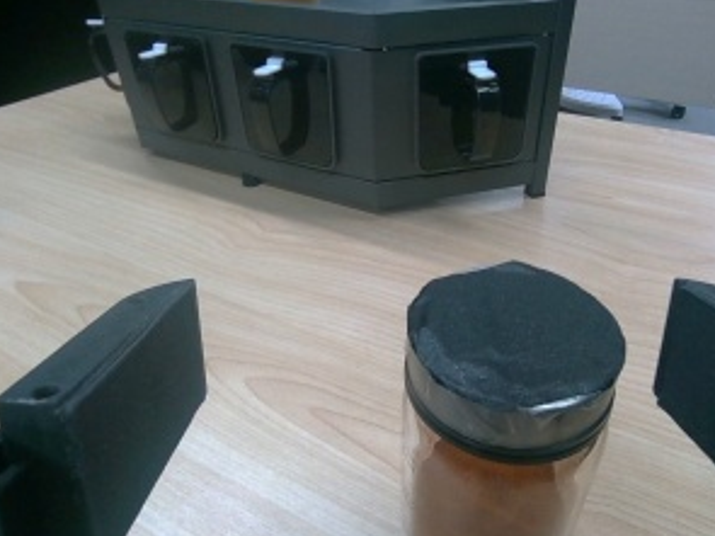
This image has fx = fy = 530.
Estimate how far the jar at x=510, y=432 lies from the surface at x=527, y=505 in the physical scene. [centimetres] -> 2.8 centimetres
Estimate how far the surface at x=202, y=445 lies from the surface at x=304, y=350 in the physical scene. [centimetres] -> 6.7 centimetres
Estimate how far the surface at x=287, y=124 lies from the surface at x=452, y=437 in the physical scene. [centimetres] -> 28.9 centimetres
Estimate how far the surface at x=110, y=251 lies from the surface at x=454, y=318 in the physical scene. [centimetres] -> 28.7 centimetres
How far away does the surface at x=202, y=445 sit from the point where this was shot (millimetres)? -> 222 millimetres
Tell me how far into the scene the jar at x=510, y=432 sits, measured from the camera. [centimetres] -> 11.2 centimetres
